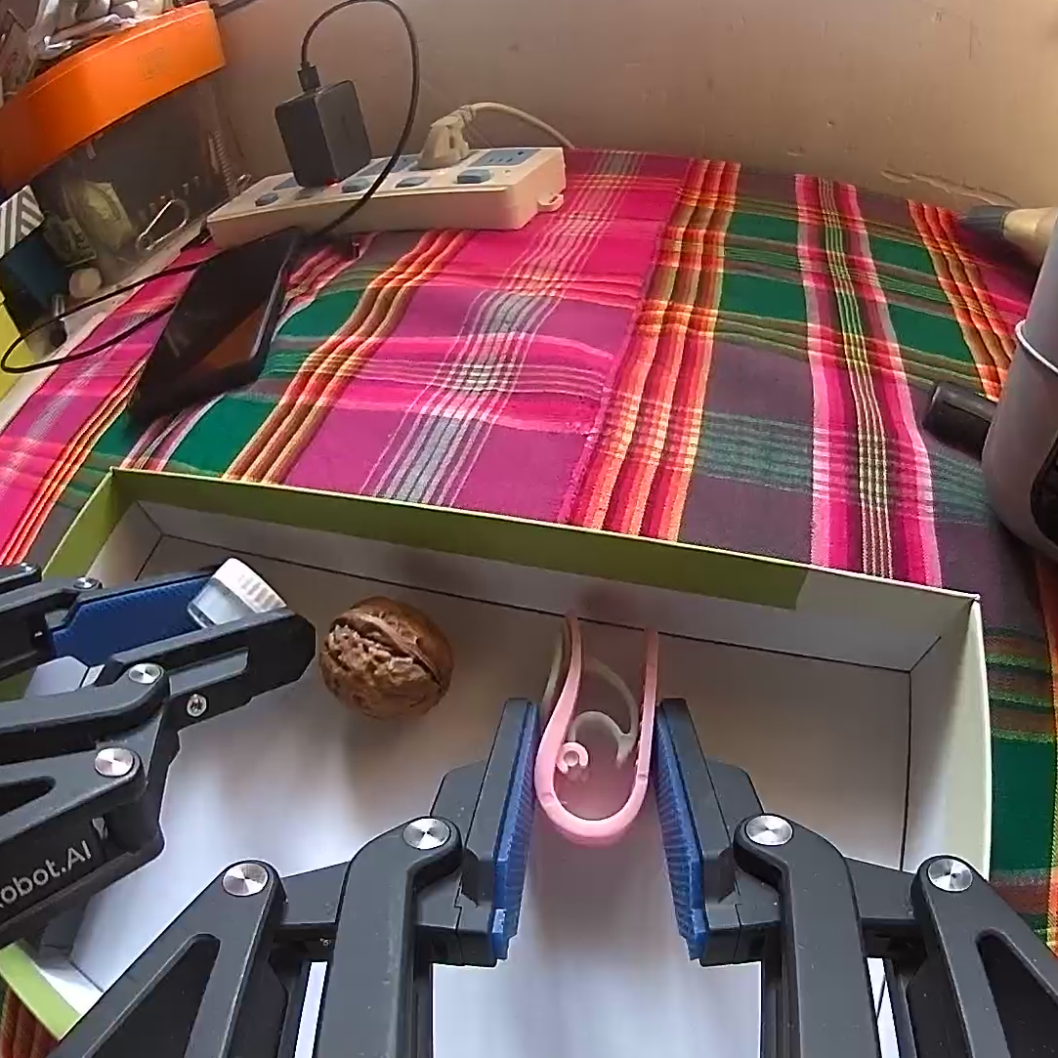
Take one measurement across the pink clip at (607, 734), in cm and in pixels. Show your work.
Actual size ≈ 2.0 cm
Endpoints: (544, 724), (651, 741)
Size in the image = √((651 - 544)² + (741 - 724)²) = 108 px
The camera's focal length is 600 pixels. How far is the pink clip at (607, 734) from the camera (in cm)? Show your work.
Depth = focal length × actual size / size in the image = 600 × 2.0 / 108 = 11.1 cm
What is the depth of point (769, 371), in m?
0.198
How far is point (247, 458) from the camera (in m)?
0.191
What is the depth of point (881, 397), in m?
0.190
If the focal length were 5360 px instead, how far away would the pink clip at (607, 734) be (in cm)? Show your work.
Depth = focal length × actual size / size in the image = 5360 × 2.0 / 108 = 99.3 cm
